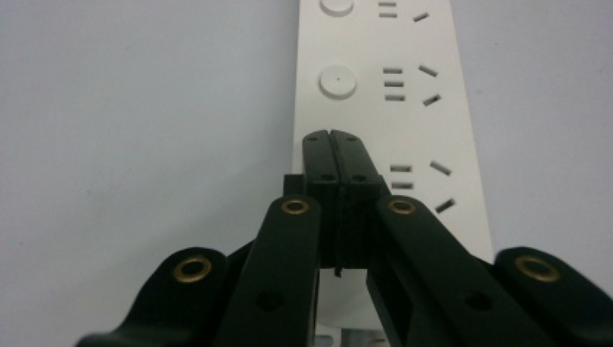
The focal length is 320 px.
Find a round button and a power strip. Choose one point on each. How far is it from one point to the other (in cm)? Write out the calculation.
Round button: pixel (337, 81), depth: about 12.7 cm
Power strip: pixel (411, 114), depth: about 12.4 cm
Offset in the image plane: about 3.2 cm
Depth offset = 12.7 - 12.4 = 0.3 cm
Distance = sqrt(offset in the image plane^2 + depth offset^2) = sqrt(3.2^2 + 0.3^2) = 3.2 cm
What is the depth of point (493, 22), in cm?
18.0
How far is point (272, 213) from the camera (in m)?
0.07
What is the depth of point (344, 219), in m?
0.08
